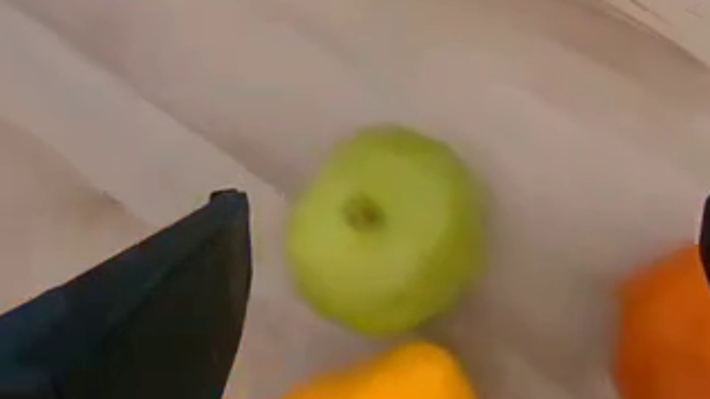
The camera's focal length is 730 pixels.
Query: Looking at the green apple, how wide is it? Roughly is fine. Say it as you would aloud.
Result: Seven centimetres
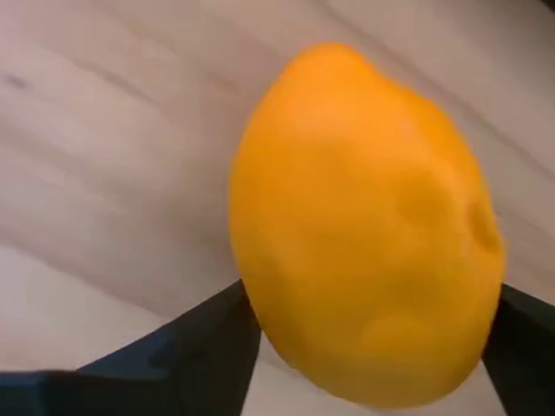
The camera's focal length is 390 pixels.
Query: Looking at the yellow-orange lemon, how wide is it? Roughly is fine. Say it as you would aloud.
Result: Seven centimetres
